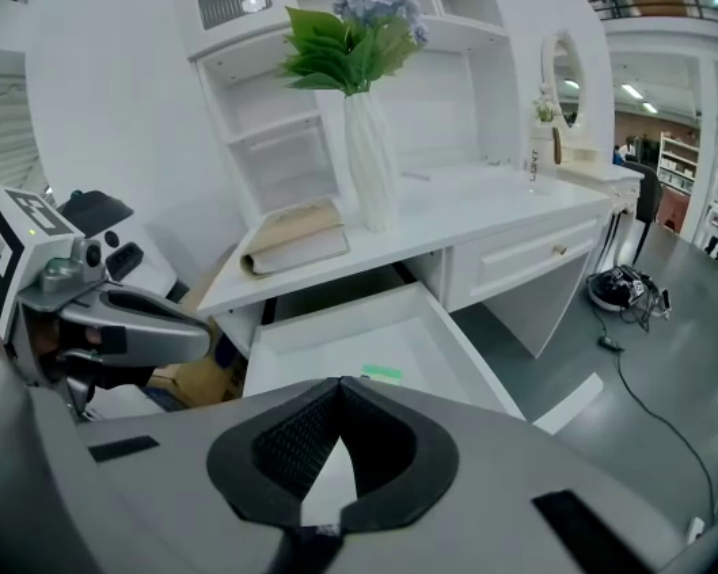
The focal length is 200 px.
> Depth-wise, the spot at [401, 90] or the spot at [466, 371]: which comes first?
the spot at [466, 371]
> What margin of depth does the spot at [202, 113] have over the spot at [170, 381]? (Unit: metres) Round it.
0.21 m
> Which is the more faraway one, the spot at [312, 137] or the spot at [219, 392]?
the spot at [312, 137]
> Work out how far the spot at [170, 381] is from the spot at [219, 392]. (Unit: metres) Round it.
0.13 m
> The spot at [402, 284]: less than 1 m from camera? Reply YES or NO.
YES
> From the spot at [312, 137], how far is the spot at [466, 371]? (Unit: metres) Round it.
0.82 m
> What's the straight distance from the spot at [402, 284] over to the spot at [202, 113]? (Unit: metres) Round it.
0.90 m
